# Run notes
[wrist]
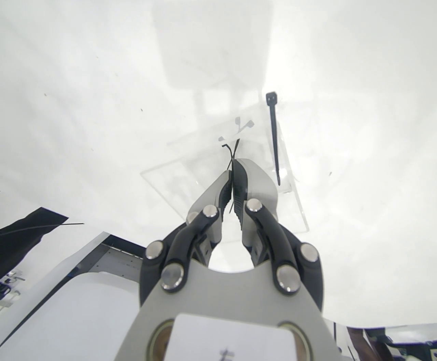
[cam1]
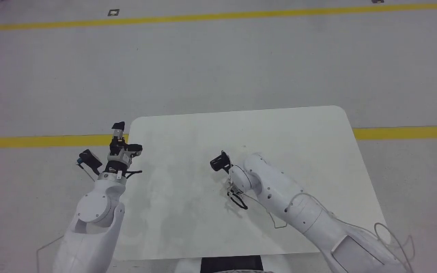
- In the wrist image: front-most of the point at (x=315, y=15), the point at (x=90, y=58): the point at (x=315, y=15)
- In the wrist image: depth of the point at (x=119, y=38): 3.7 in
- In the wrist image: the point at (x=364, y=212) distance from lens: 6.1 in
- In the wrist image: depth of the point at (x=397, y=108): 4.0 in
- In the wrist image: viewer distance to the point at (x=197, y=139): 5.1 in
